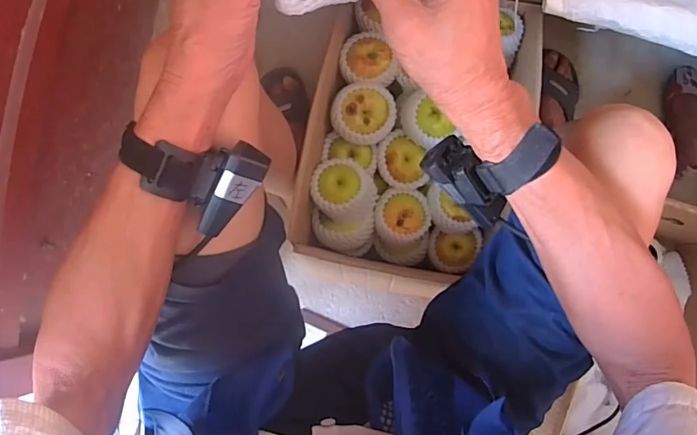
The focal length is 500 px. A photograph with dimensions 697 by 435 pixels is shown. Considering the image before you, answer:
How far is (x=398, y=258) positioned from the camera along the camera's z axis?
0.74 m

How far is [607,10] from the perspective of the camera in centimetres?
43.0

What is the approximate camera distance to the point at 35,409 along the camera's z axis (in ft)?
0.80

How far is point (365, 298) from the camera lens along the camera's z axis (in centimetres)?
83.7

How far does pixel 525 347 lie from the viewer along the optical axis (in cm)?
39.5

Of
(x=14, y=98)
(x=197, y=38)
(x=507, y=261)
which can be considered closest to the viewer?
(x=197, y=38)

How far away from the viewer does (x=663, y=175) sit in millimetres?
346

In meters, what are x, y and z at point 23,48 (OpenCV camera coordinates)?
(-0.379, -0.198, 0.475)

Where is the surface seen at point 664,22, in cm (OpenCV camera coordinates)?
(34.5, -19.7, 42.9)

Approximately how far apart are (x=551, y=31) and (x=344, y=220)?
0.57m

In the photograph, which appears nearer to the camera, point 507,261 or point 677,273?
point 507,261

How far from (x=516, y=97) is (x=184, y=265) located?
273mm

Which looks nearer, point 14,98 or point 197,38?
point 197,38

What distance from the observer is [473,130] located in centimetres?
30.7

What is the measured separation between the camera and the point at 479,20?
0.27m

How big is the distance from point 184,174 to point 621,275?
11.84 inches

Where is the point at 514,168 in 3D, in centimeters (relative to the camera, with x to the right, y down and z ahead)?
(10.4, -3.0, 30.1)

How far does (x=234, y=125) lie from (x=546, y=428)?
542 millimetres

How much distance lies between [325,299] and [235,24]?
601 millimetres

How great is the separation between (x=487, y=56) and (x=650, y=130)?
17.5 centimetres

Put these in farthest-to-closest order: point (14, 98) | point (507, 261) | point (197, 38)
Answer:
point (14, 98), point (507, 261), point (197, 38)

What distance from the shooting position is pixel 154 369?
1.401 ft
